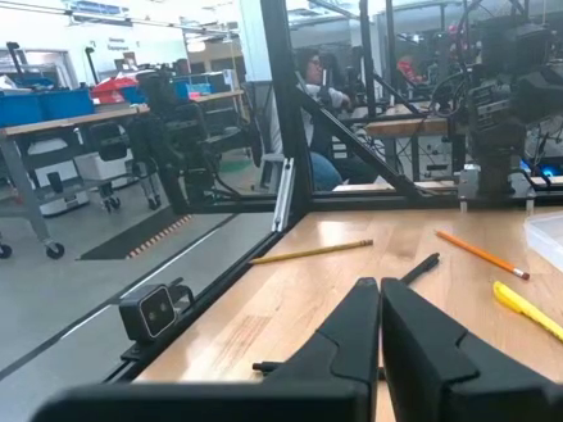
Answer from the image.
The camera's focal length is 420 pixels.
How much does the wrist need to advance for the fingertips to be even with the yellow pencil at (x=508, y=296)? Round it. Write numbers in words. eleven inches
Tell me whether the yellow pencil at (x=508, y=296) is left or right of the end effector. right
